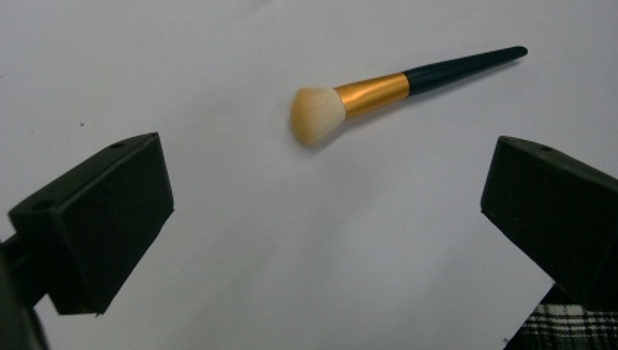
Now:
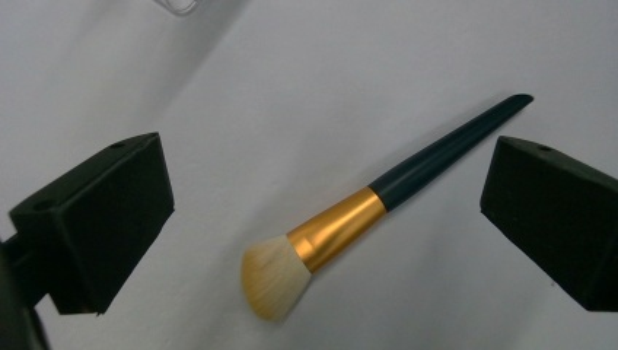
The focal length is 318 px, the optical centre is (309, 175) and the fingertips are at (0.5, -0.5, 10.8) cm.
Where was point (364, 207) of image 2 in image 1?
[393, 81]
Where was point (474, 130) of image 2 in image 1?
[476, 60]
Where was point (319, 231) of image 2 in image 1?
[358, 90]
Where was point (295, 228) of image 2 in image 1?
[339, 86]
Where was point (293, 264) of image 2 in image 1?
[336, 103]
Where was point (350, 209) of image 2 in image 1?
[383, 81]
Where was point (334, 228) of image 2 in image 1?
[369, 90]
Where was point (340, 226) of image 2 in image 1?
[373, 90]
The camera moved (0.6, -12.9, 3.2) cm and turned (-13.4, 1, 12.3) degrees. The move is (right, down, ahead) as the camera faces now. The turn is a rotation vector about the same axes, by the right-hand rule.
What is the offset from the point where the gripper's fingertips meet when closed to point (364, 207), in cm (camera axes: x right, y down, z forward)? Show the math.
In image 1: (393, 81)
Lens distortion: small
Without the rotation = (393, 81) rotated by (13.4, -1, -12.3) degrees = (363, -24)
Shift in y = -24 - 207 = -231 px
Pixels from centre = -24 - 175 = -199 px
Depth = (focal length · move down - pixels from centre · move ahead) / shift = (318 · (-12.9) - (-199) · 3.2) / (-231) = (-4102.2 - (-636.8)) / (-231) = -3465.4 / (-231) = 15.0 cm
Right of the camera = (x - centre x) · depth / focal length = (364 - 309) · 15.0 / 318 = 2.6 cm
Down from the camera = (y - centre y) · depth / focal length = (207 - 175) · 15.0 / 318 = 1.5 cm
From the fingertips = (right, down, depth) - fingertips = (2.6, 1.5, 15.0) - (0.5, -0.5, 10.8) = (2.1, 2.0, 4.2) cm
If I closed now, would that point be between the fingertips? no
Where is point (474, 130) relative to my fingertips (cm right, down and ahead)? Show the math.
In image 1: (476, 60)
Lens distortion: small
Without the rotation = (476, 60) rotated by (13.4, -1, -12.3) degrees = (451, -71)
Shift in y = -71 - 130 = -201 px
Pixels from centre = -71 - 175 = -246 px
Depth = (focal length · move down - pixels from centre · move ahead) / shift = (318 · (-12.9) - (-246) · 3.2) / (-201) = (-4102.2 - (-787.2)) / (-201) = -3315 / (-201) = 16.5 cm
Right of the camera = (x - centre x) · depth / focal length = (474 - 309) · 16.5 / 318 = 8.6 cm
Down from the camera = (y - centre y) · depth / focal length = (130 - 175) · 16.5 / 318 = -2.3 cm
From the fingertips = (right, down, depth) - fingertips = (8.6, -2.3, 16.5) - (0.5, -0.5, 10.8) = (8.1, -1.8, 5.7) cm
If I closed now, would that point be between the fingertips? no
